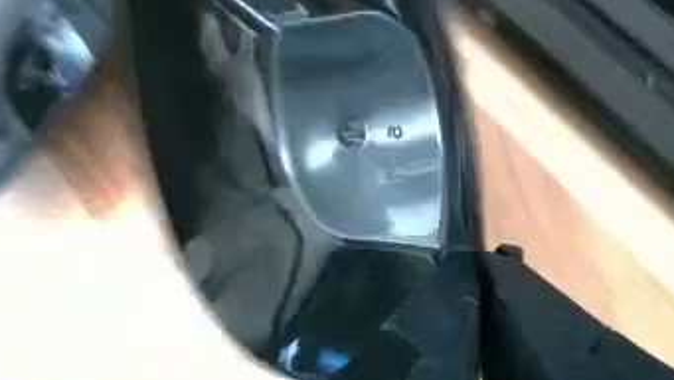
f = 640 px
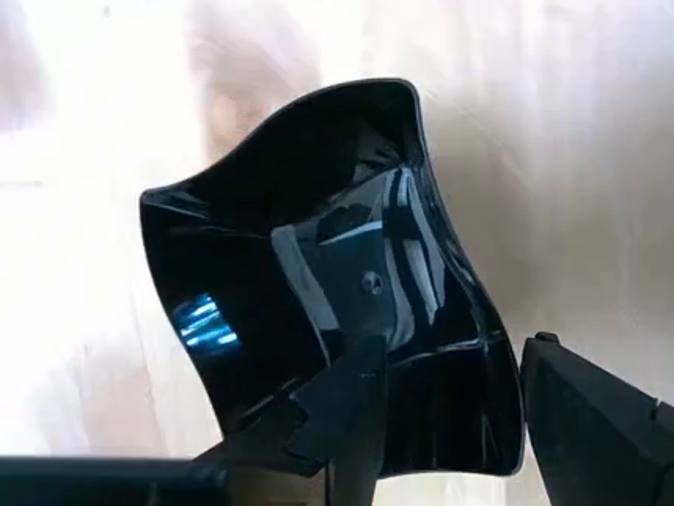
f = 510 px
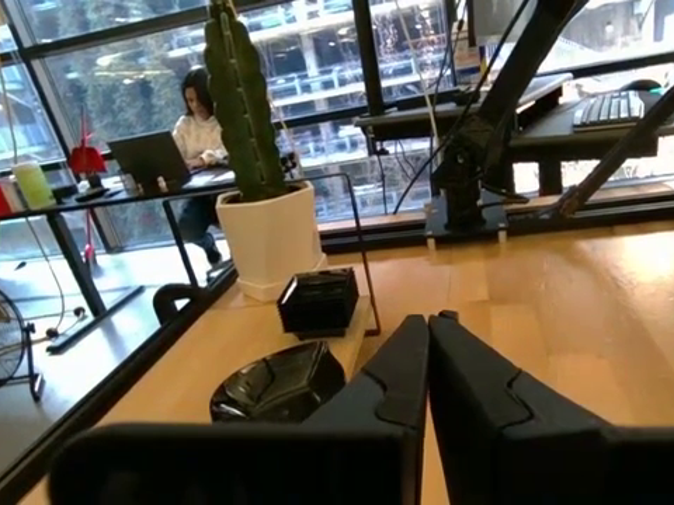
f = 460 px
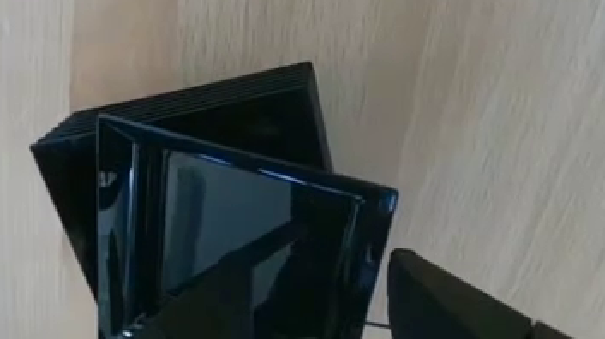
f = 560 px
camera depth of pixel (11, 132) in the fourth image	216 mm
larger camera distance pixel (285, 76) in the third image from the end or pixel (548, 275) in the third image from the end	pixel (285, 76) in the third image from the end
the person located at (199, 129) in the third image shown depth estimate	2558 mm
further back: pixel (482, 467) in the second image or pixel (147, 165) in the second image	pixel (147, 165) in the second image
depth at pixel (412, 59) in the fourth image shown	204 mm
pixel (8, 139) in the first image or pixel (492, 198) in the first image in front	pixel (492, 198) in the first image
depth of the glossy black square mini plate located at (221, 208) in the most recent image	129 mm
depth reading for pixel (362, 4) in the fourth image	198 mm
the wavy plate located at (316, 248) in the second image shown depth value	116 mm
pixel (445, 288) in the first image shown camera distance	88 mm
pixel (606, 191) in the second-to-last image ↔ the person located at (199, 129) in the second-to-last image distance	2281 mm
